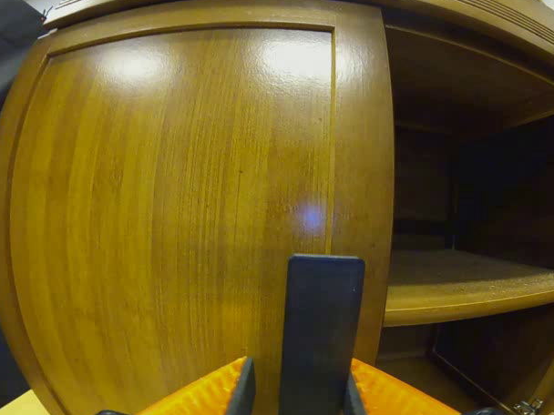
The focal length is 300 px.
[request] Need depth of the bare shelf at (x=481, y=286) from the camera. Reply in plain English.
[reply] It's about 184 mm away.
[request] Of the surface at (x=390, y=97) and the surface at (x=293, y=296), which has the smaller depth? Reply in plain English.
[reply] That's the surface at (x=293, y=296).
[request] Estimate how far from the lens the surface at (x=319, y=206) is. Reply in plain English.
[reply] Approximately 146 mm.
[request] Is the surface at (x=482, y=121) nearer to the camera than the surface at (x=315, y=95), or the other way round? Reply in plain English.
[reply] The surface at (x=315, y=95), I think.
